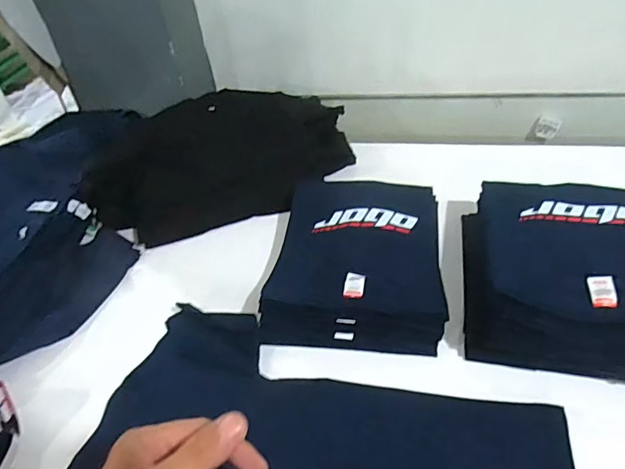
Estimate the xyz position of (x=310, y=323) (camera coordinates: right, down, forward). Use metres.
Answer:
(-0.003, 0.148, 0.780)

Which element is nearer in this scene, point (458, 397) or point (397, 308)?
point (458, 397)

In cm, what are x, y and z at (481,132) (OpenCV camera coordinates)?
(49.3, -29.8, 136.1)

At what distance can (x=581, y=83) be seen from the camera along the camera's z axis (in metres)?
1.283

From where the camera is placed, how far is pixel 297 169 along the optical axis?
42.77 inches

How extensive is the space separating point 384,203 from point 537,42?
2.392 feet

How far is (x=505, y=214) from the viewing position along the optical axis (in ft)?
2.713

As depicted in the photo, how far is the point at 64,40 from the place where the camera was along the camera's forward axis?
45.41 inches

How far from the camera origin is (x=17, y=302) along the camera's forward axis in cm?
88.7

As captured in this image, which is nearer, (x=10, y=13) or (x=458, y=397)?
(x=458, y=397)

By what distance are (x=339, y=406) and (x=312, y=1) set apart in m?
0.990

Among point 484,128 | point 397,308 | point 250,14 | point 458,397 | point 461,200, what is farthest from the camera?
point 484,128

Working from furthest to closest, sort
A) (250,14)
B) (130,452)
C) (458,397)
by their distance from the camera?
1. (250,14)
2. (458,397)
3. (130,452)

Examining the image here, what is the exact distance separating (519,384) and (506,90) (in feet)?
2.961

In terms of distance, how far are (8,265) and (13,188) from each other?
11.00 inches

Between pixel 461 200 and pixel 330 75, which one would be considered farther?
pixel 330 75

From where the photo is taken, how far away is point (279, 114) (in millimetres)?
1088

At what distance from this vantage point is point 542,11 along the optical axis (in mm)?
1211

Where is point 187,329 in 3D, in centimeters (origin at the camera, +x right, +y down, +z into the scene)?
(-21.7, 16.5, 80.9)

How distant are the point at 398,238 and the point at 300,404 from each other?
1.127 feet

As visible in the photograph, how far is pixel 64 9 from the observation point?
43.34 inches

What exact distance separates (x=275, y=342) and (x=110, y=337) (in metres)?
0.305

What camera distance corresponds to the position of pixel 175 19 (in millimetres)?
1125
